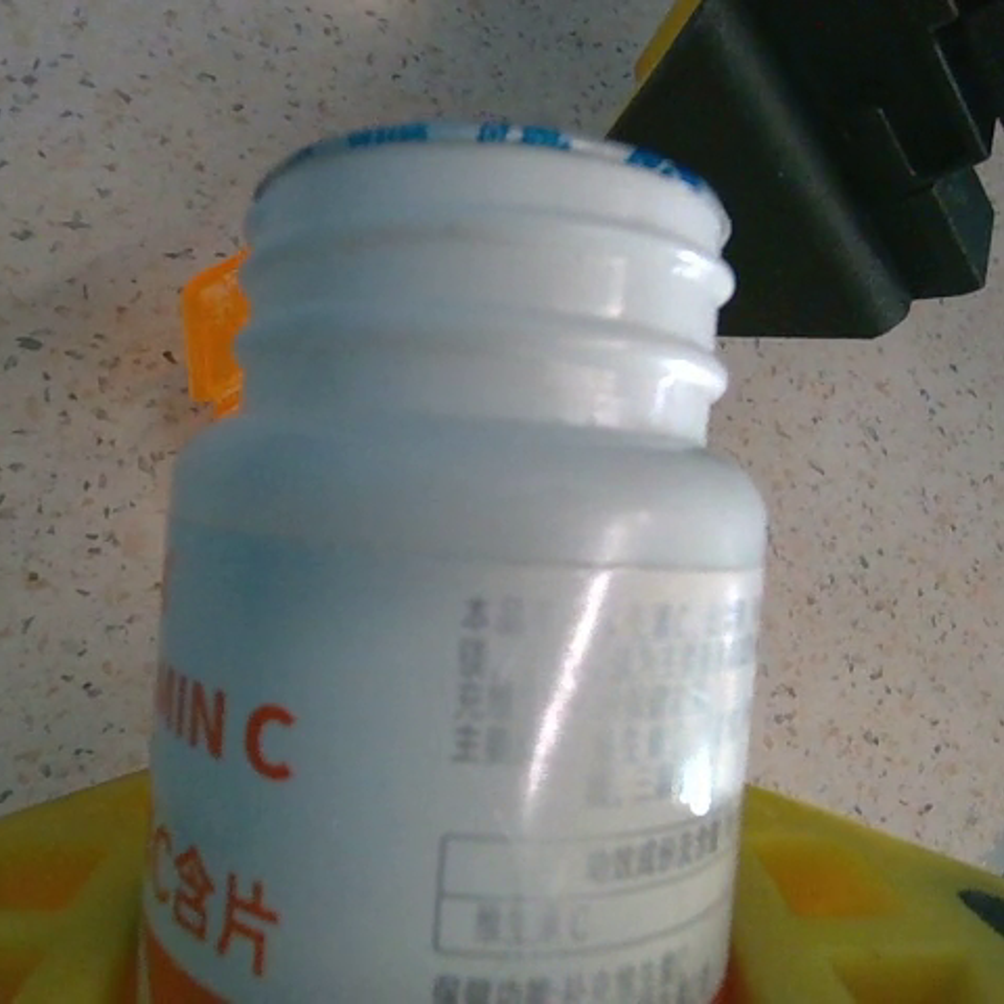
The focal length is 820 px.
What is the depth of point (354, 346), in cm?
5.2
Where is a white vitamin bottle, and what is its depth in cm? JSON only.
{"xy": [448, 628], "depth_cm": 4.8}
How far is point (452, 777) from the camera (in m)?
0.048
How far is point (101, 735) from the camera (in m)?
0.162
